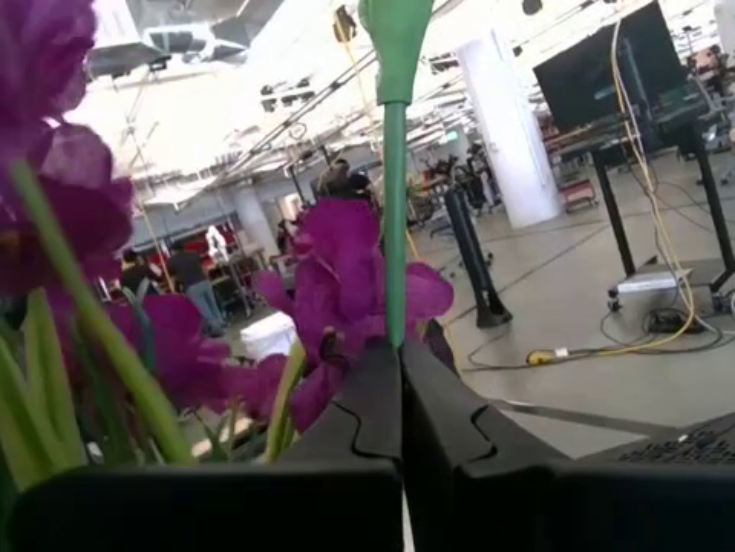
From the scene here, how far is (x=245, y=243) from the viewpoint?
4945 millimetres

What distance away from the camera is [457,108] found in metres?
4.977

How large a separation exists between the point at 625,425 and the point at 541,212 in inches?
126.44

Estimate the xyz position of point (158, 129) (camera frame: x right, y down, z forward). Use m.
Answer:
(-1.955, -1.364, 4.529)

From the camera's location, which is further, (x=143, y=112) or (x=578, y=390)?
(x=143, y=112)

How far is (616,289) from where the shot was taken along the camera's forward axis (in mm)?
3067

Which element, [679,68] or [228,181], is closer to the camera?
[679,68]

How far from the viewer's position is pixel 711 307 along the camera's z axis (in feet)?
8.671

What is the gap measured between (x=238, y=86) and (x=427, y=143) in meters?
1.946

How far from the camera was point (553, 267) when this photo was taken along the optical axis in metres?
4.446

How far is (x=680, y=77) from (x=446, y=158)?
8.761 ft

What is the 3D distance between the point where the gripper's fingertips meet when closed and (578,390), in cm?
251.9

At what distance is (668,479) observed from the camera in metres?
0.036

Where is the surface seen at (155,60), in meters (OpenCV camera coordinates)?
(-1.483, -1.501, 3.380)

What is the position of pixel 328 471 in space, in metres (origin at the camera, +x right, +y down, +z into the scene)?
(-0.003, 0.014, 0.035)

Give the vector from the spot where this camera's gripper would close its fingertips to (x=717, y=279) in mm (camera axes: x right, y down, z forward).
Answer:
(1897, 3, 2628)

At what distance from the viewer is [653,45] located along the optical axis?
2.536 metres

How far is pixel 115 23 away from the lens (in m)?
2.930

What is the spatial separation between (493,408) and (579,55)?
3.166m

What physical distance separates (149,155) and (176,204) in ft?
1.669

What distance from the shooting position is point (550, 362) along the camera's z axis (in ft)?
8.987

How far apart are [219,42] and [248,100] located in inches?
42.81

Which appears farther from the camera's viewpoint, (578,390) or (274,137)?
(274,137)

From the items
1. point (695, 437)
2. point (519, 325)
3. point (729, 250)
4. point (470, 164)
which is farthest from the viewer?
point (470, 164)

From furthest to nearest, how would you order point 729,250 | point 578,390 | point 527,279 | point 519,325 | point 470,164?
point 470,164
point 527,279
point 519,325
point 729,250
point 578,390

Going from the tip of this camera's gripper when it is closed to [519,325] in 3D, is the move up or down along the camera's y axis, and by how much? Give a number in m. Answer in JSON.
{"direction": "down", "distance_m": 0.322}

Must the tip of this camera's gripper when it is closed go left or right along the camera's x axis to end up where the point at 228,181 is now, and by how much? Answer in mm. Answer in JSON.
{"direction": "left", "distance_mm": 1385}
